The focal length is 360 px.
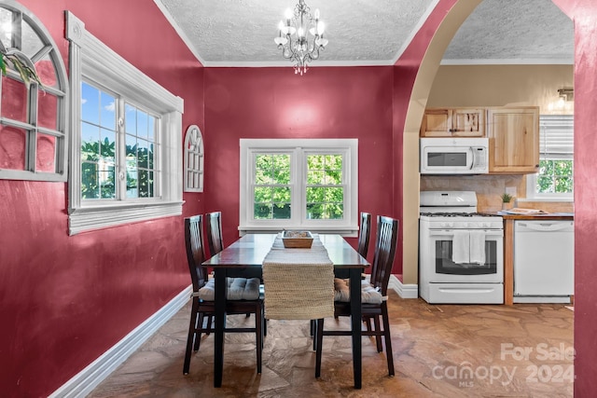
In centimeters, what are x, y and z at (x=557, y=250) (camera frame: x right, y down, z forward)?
(270, 53, 373)

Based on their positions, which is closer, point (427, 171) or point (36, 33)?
point (36, 33)

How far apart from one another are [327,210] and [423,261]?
1292 millimetres

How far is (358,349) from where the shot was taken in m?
2.12

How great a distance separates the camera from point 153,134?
3416 mm

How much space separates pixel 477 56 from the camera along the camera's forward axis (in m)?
4.29

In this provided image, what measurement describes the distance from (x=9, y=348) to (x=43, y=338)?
21 cm

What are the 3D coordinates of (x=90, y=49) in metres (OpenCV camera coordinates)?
(-1.23, -0.88, 2.12)

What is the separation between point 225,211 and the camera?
450 centimetres

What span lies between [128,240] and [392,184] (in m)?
3.07

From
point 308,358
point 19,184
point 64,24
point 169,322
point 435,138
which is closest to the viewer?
point 19,184

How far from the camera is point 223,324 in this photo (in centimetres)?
217

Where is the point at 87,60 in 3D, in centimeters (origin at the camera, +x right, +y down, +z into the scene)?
(-125, -82, 211)

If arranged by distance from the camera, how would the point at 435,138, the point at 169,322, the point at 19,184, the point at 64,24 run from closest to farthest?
the point at 19,184 → the point at 64,24 → the point at 169,322 → the point at 435,138

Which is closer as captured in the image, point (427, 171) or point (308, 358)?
point (308, 358)

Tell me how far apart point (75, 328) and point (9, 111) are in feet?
3.91

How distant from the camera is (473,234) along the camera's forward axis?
145 inches

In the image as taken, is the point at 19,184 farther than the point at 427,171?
No

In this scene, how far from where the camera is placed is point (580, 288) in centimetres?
132

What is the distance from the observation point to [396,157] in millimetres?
4301

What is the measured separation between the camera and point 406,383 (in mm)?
2193

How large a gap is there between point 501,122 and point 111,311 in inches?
164

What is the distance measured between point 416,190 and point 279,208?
65.7 inches
